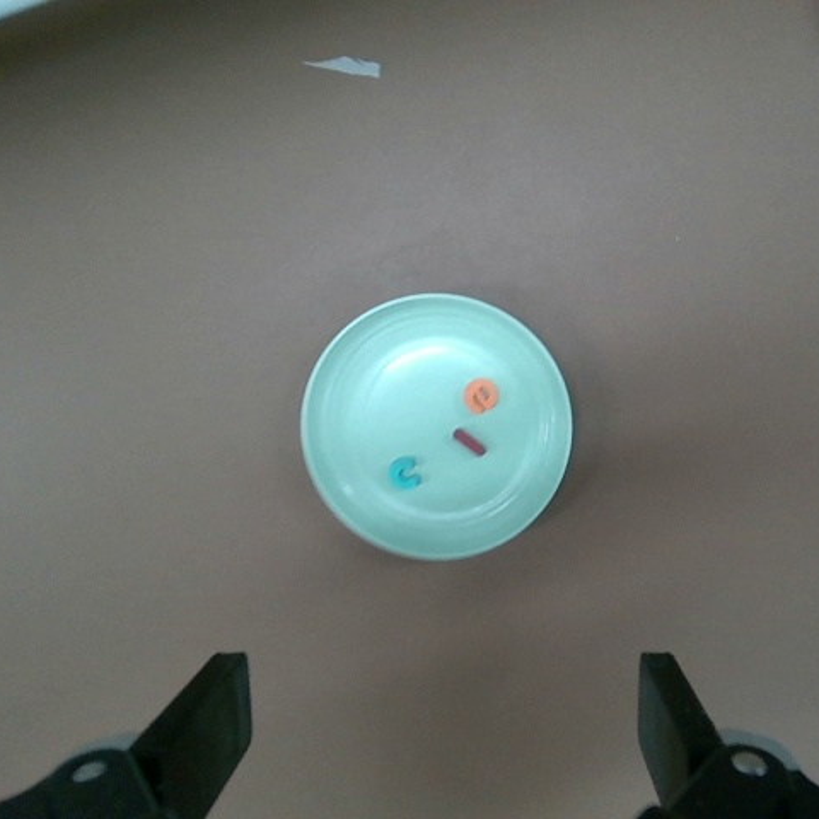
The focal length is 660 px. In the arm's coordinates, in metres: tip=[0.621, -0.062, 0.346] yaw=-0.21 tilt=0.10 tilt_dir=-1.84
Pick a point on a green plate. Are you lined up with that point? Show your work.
Green plate: pixel (389, 405)
Spot straight below the gripper: (477, 414)
Error right in the image ≈ -0.066 m
Error up in the image ≈ 0.008 m
Image right, in the arm's axes = (cos(yaw), sin(yaw)) = (cos(-0.21), sin(-0.21)) = (0.978, -0.208)
Image up, in the arm's axes = (-sin(yaw), cos(yaw)) = (0.208, 0.978)
Move = error right × image right + error up × image up = -0.066 × (0.978, -0.208) + 0.008 × (0.208, 0.978) = (-0.063, 0.022) m
New position = tip + move = (0.621, -0.062) + (-0.063, 0.022) = (0.558, -0.040) m
Length of the move = √((-0.063)² + 0.022²) = 0.067 m
Lined up (within 0.02 m)? 0.067 ≥ 0.02, so no
